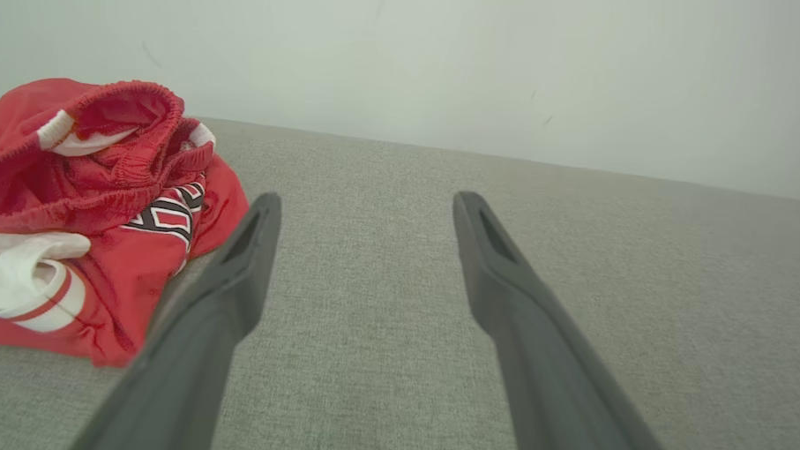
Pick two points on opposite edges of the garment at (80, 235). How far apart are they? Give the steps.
Physical span: about 14.2 cm
Opposite edges: (76, 354), (87, 84)
Span in the image = sqrt((87 - 76)^2 + (354 - 84)^2) = 270 px
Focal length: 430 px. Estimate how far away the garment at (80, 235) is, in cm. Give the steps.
Distance = focal length * physical span / span in the image = 430 * 14.2 / 270 = 22.6 cm
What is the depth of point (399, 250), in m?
0.308
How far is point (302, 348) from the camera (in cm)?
23.6
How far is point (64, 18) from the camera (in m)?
0.606
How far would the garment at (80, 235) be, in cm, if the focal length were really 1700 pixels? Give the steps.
Distance = focal length * physical span / span in the image = 1700 * 14.2 / 270 = 89.4 cm
